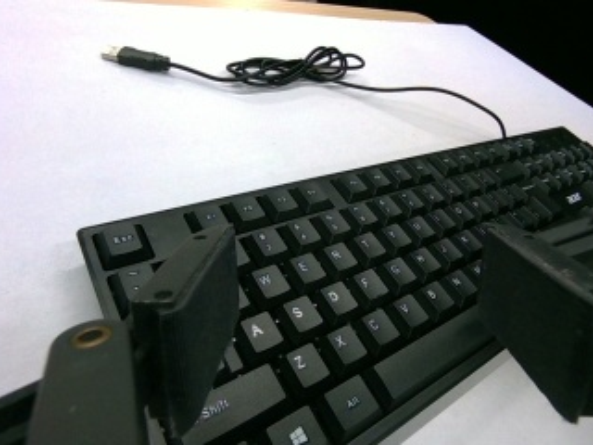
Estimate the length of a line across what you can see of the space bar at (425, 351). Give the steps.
Physical size: about 1.7 cm
Edges: (418, 339), (440, 375)
Size in pixels = sqrt((440 - 418)^2 + (375 - 339)^2) = 42 px
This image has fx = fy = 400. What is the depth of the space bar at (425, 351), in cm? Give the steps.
Depth = focal length * physical size / size in pixels = 400 * 1.7 / 42 = 16.2 cm
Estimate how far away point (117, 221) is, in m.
0.171
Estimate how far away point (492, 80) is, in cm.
49.7
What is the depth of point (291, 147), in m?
0.280
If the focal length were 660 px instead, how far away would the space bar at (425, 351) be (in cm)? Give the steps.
Depth = focal length * physical size / size in pixels = 660 * 1.7 / 42 = 26.7 cm
